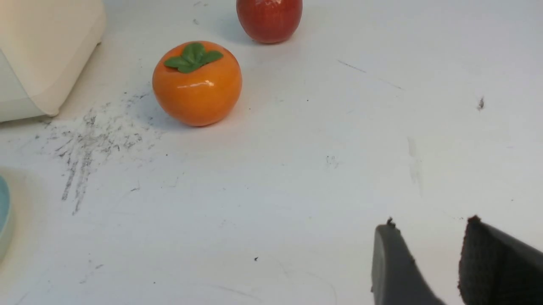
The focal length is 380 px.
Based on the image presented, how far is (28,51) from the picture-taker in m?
0.344

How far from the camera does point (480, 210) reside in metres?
0.261

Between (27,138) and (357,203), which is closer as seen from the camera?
(357,203)

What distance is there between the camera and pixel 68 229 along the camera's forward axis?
295mm

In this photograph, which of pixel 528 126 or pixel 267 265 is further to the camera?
pixel 528 126

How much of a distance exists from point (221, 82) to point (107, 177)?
128mm

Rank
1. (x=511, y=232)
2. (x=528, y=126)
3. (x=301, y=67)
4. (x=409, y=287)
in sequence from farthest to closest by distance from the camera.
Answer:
(x=301, y=67), (x=528, y=126), (x=511, y=232), (x=409, y=287)

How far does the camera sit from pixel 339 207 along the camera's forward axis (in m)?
0.278

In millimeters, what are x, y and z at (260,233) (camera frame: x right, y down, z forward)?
(-14, 52, 271)

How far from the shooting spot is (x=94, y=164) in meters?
0.346

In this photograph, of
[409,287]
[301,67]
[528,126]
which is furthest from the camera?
[301,67]

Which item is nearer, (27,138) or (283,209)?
(283,209)

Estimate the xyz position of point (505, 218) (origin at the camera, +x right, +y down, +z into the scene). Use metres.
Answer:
(0.149, 0.039, 0.255)

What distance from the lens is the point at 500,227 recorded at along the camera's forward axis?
0.251 metres

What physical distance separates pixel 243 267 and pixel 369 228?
8.8cm

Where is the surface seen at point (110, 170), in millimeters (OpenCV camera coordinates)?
(-148, 10, 338)

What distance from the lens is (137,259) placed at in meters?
0.268

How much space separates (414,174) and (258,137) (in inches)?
5.39

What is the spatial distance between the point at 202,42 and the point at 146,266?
0.207 m

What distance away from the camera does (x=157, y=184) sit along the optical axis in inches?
12.58

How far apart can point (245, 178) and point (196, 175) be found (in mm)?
43

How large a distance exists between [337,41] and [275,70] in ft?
0.292

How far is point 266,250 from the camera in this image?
260mm
